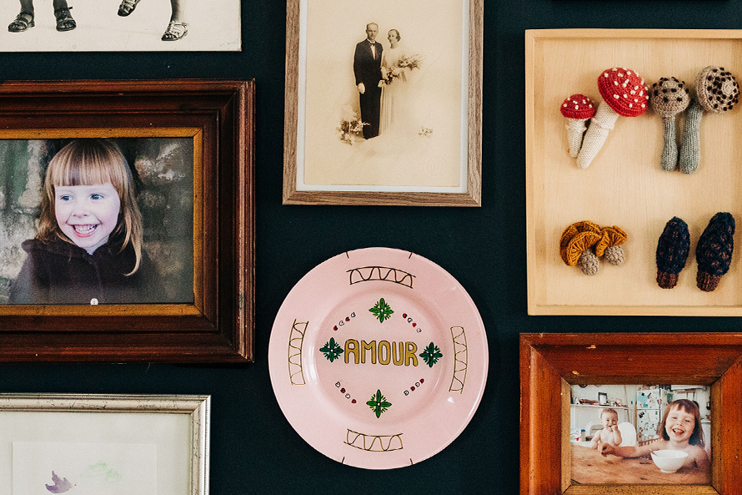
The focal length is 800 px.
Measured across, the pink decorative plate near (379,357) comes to 21.6cm.
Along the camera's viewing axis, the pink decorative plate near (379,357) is 79.8cm out.
